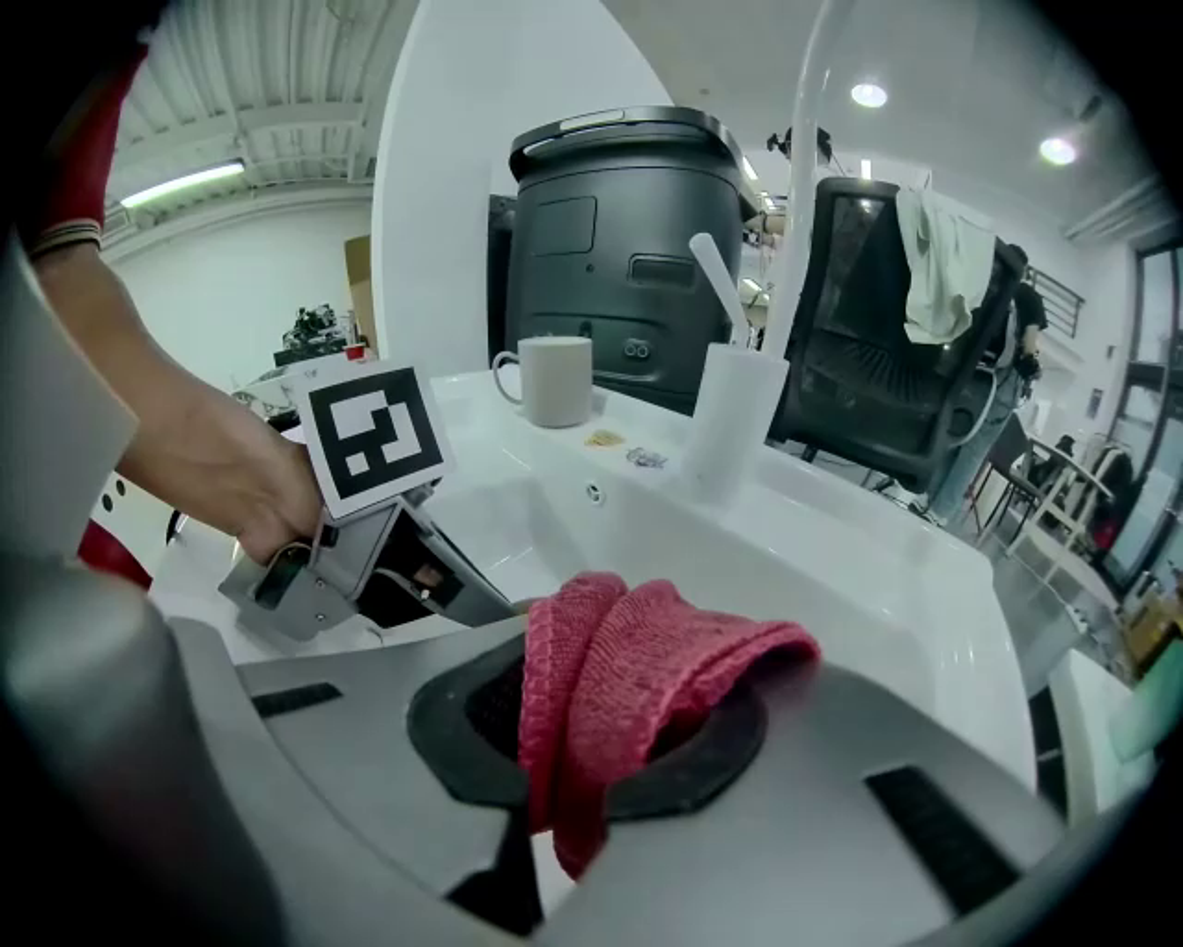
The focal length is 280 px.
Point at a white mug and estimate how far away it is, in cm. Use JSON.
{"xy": [557, 363], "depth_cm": 28.1}
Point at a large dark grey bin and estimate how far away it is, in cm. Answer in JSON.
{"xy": [594, 282], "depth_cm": 51.4}
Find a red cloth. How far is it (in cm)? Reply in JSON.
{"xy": [618, 663], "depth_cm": 6.3}
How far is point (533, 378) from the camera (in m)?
0.295
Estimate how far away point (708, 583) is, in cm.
19.2
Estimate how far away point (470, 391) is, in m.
0.441
